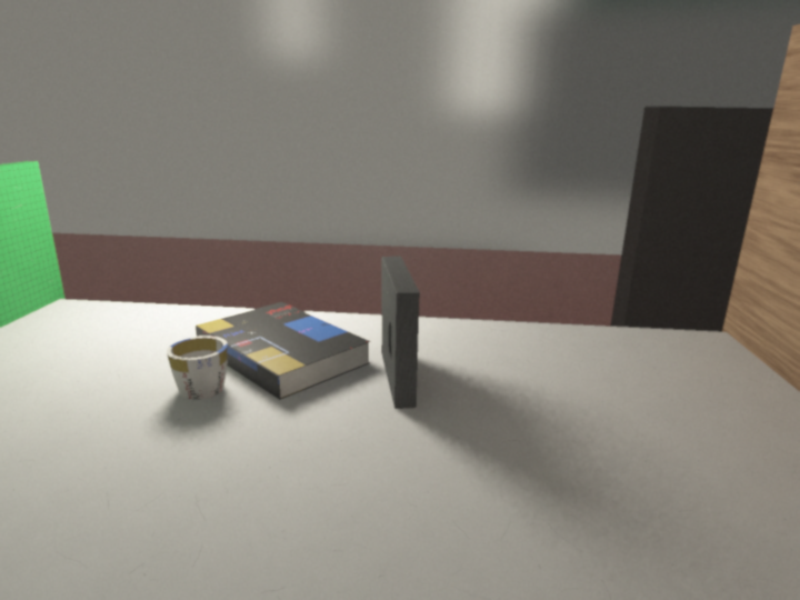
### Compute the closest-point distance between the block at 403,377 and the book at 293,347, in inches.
0.7

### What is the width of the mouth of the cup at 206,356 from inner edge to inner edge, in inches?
2.4

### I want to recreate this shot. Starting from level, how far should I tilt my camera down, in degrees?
19

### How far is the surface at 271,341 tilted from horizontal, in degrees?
0

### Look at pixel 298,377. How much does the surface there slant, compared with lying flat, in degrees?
90

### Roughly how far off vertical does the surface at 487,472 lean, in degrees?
90

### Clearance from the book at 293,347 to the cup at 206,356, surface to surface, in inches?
0.9

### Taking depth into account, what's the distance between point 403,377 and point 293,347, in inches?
6.9

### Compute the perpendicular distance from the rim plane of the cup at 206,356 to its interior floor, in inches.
2.1

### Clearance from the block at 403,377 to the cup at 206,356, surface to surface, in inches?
7.9

